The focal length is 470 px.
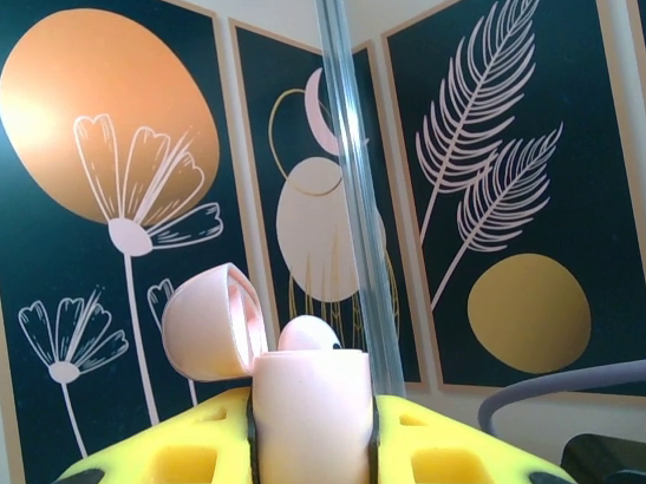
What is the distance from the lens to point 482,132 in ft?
2.398

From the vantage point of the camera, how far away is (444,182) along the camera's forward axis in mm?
776

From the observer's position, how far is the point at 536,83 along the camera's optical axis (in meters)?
0.676

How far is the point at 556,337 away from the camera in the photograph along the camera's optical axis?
68.3 cm

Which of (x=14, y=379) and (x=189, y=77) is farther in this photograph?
(x=189, y=77)

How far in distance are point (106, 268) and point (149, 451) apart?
0.487 meters

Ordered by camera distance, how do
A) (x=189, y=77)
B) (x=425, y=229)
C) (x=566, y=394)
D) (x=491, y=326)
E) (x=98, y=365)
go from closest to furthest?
(x=98, y=365)
(x=189, y=77)
(x=566, y=394)
(x=491, y=326)
(x=425, y=229)

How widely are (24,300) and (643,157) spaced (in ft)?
2.410

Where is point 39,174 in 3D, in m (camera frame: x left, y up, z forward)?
(0.291, 0.070, 0.469)

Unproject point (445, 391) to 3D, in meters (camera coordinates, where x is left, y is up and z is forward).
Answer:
(-0.210, -0.255, 0.798)

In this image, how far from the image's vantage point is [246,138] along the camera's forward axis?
695 millimetres

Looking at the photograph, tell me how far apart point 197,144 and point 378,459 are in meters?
0.606

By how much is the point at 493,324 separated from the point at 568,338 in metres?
0.108

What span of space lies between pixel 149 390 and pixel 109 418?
0.052 m

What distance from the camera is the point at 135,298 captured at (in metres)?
0.528

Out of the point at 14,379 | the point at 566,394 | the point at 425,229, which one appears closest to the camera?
the point at 14,379

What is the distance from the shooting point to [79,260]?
0.487 metres

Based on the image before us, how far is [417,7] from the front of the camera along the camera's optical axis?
0.789m

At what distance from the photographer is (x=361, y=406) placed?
0.074m

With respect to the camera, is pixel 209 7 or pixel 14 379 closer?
pixel 14 379

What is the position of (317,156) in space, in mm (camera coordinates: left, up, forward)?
(11, 149, 817)

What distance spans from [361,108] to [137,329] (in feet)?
1.849

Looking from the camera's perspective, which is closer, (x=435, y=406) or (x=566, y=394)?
(x=566, y=394)
